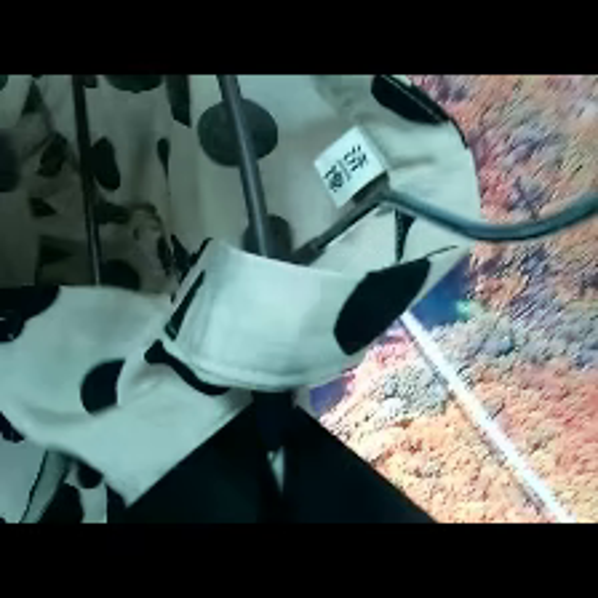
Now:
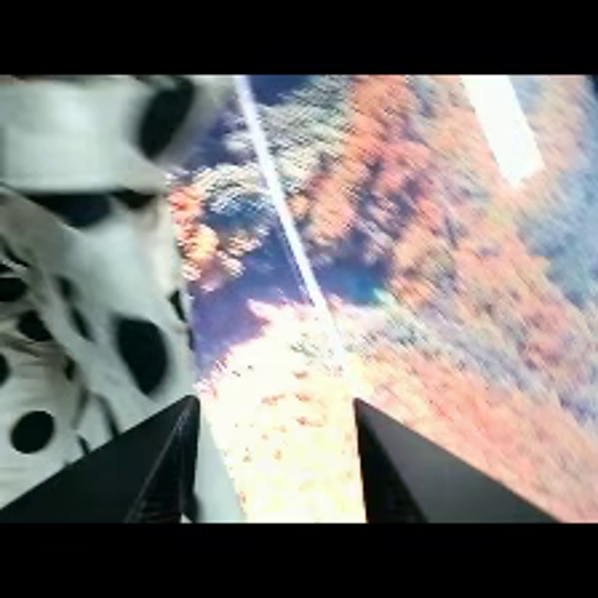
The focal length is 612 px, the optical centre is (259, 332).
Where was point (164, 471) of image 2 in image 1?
on the gripper
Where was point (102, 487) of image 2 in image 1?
on the gripper
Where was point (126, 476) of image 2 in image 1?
on the gripper
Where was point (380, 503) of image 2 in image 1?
on the gripper
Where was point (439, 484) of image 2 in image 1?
on the gripper
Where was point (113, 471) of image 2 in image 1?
on the gripper
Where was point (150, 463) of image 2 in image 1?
on the gripper
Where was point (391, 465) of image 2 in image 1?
on the gripper
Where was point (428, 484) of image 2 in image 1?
on the gripper
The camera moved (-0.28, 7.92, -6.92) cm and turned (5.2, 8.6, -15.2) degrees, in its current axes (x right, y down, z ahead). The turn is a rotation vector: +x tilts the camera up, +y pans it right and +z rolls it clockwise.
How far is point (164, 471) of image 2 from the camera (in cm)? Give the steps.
In image 1: it moves with the camera, so can't triangulate
Depth by eye ≈ 13.4 cm
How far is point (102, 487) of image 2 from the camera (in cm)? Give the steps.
In image 1: it moves with the camera, so can't triangulate
Depth by eye ≈ 10.8 cm
